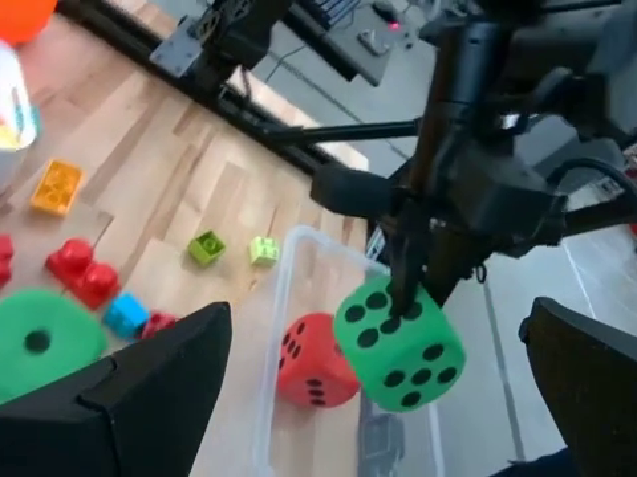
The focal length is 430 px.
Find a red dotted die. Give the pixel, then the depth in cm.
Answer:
(313, 365), 44.3 cm

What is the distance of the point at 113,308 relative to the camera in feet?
1.32

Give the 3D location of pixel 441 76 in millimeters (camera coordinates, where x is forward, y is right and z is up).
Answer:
(275, 79, 105)

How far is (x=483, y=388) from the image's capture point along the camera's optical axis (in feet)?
6.77

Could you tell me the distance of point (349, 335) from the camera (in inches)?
12.47

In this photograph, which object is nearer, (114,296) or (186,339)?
(186,339)

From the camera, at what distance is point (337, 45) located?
104.2cm

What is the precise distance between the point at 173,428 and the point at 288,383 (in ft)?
1.32

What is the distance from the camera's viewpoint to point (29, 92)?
512 millimetres

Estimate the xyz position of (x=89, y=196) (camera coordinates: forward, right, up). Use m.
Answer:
(0.483, -0.252, 0.046)

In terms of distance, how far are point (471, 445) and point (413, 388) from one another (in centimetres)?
177.5

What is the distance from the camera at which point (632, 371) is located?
68mm

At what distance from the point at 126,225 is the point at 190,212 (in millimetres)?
87

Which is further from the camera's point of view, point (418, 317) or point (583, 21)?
point (418, 317)

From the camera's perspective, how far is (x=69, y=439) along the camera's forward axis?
54mm

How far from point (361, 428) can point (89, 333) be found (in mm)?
340

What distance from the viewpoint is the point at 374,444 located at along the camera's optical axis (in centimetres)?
49.3
